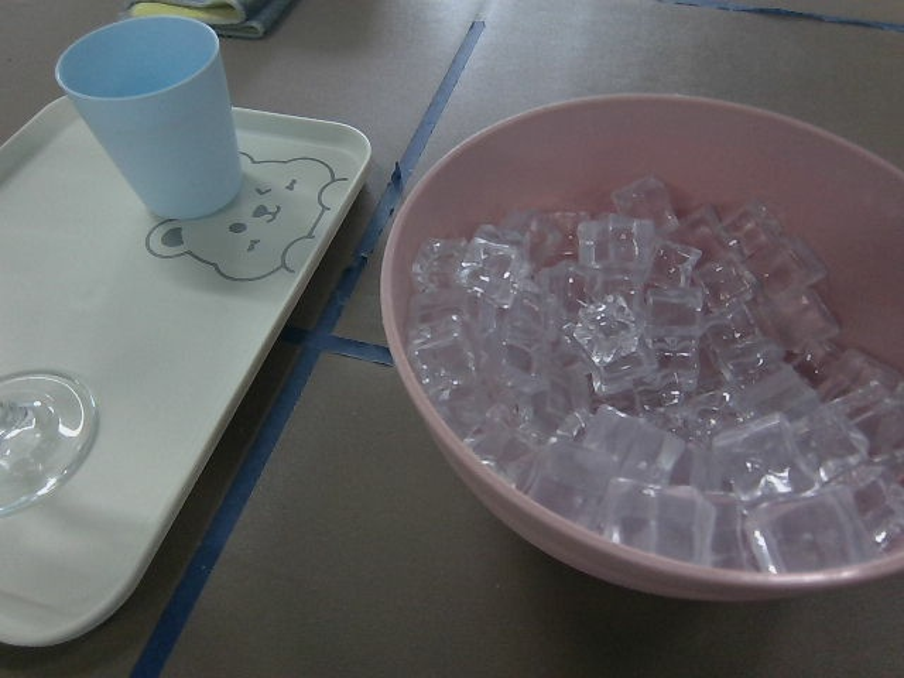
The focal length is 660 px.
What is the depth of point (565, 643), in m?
0.23
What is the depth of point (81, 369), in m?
0.31
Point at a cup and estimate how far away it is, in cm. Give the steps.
Position in the image: (143, 78)
Opposite edges: (93, 132), (231, 104)
Apparent size = √((231 - 93)² + (132 - 104)²) = 141 px
Physical size ≈ 6.8 cm
Depth = focal length × physical size / apparent size = 660 × 6.8 / 141 = 31.8 cm
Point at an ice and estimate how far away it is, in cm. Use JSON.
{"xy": [811, 533], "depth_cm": 17.5}
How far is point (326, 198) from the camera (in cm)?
37.7
